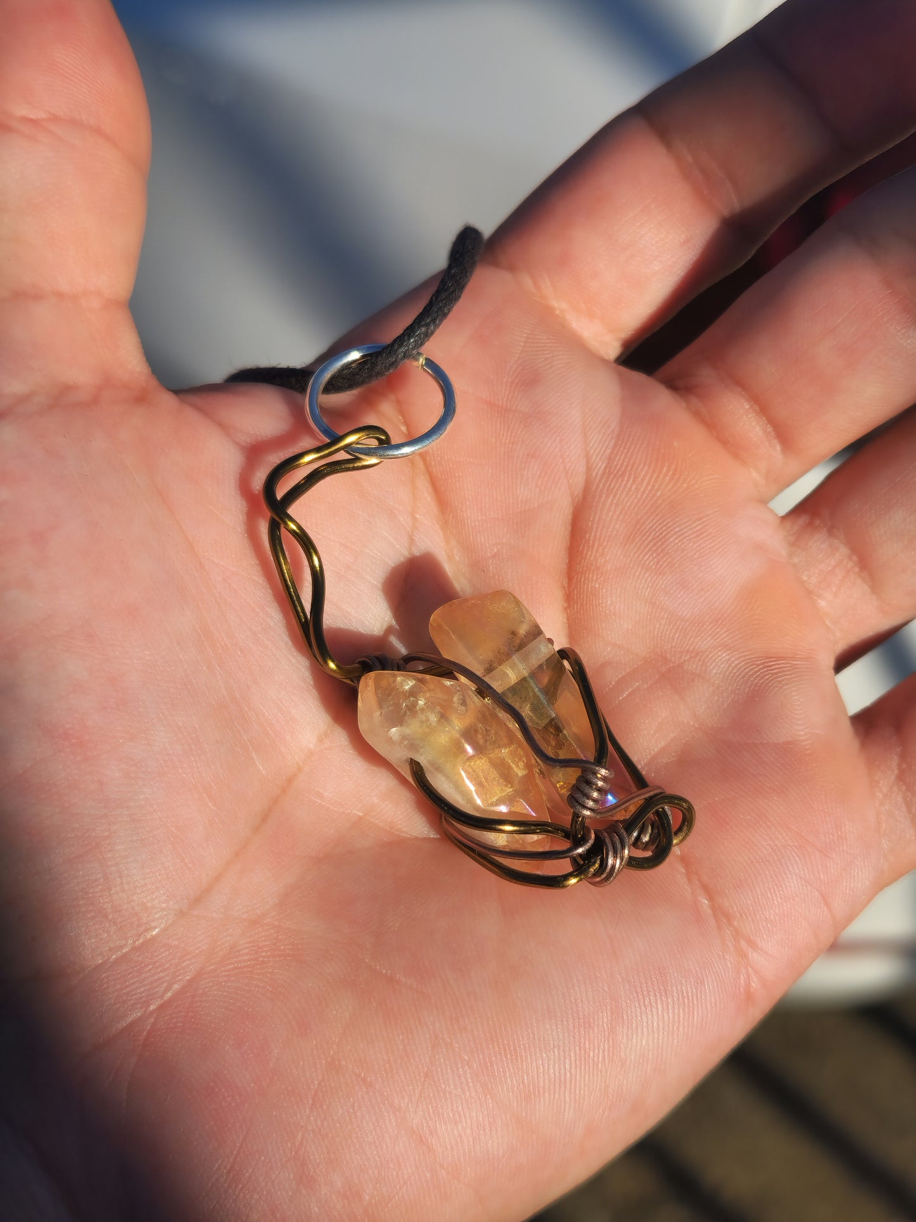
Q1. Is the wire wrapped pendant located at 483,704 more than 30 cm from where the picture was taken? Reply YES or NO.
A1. NO

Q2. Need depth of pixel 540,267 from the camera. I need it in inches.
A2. Roughly 8 in

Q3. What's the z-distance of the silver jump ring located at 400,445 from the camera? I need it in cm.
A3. Roughly 17 cm

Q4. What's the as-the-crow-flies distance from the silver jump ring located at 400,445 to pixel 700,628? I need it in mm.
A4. Roughly 44 mm

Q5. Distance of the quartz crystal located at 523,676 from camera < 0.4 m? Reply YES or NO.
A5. YES

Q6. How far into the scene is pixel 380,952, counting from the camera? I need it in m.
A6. Roughly 0.15 m

